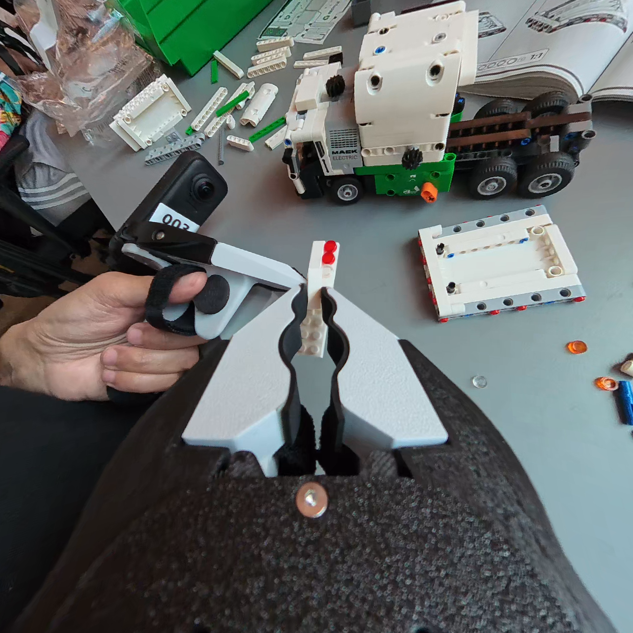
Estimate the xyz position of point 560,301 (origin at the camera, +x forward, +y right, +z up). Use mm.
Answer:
(173, 159, 10)

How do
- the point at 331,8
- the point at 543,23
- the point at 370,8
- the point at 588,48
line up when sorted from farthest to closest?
the point at 331,8, the point at 370,8, the point at 543,23, the point at 588,48

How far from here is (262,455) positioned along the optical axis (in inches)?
2.77

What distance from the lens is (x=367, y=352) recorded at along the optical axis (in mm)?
90

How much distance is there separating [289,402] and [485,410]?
155 millimetres

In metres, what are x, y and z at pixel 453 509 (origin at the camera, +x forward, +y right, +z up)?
(0.048, 0.025, -0.035)

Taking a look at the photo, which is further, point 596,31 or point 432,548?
point 596,31

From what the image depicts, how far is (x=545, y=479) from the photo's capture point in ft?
0.496

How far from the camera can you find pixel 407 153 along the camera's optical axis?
0.176m

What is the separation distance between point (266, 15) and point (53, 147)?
0.711 m

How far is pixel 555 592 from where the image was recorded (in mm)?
42

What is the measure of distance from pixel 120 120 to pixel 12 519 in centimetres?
41.9

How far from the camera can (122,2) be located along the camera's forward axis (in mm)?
431

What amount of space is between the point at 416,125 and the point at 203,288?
6.63 inches

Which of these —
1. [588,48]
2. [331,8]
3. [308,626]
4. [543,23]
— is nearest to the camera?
[308,626]

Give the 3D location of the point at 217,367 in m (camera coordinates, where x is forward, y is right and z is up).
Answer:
(0.084, -0.031, -0.016)

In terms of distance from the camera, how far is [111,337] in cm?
18.9

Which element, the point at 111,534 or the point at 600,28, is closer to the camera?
the point at 111,534

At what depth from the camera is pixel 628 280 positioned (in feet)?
0.554

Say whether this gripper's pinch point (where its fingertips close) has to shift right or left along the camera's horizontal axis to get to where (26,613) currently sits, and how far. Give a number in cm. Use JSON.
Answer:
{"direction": "left", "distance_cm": 4.4}

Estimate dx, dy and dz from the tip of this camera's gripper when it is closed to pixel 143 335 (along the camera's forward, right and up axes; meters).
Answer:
(0.027, -0.116, -0.028)

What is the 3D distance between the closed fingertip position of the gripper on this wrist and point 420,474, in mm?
110

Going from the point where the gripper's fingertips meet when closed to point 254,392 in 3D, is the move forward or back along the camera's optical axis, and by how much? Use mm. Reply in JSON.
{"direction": "back", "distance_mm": 77}

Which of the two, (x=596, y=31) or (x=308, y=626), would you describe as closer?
(x=308, y=626)

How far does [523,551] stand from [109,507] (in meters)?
0.077

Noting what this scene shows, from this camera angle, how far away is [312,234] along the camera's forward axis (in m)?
0.250

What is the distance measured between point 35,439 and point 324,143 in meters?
0.273
